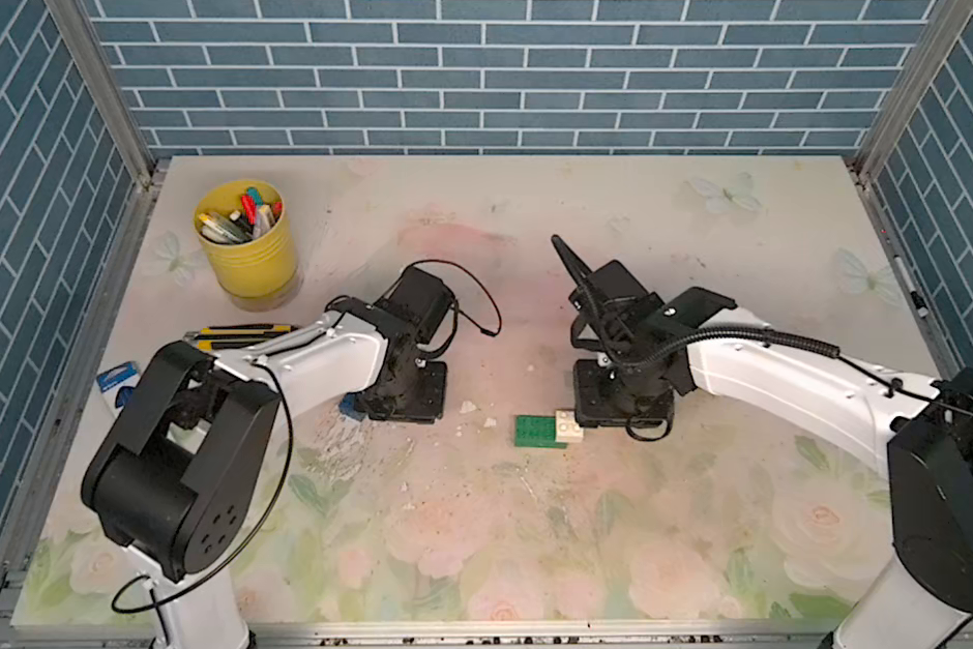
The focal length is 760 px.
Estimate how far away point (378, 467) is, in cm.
91.5
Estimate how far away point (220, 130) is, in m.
1.228
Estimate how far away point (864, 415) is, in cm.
50.5
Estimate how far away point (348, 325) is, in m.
0.671
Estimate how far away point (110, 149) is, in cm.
118.6
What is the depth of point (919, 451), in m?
0.462
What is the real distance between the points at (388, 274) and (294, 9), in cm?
39.0
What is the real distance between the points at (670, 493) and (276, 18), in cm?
80.7
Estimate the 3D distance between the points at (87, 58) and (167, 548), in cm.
82.3
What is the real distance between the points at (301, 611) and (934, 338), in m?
0.926
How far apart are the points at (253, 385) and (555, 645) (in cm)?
51.7
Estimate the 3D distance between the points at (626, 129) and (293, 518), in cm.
75.2
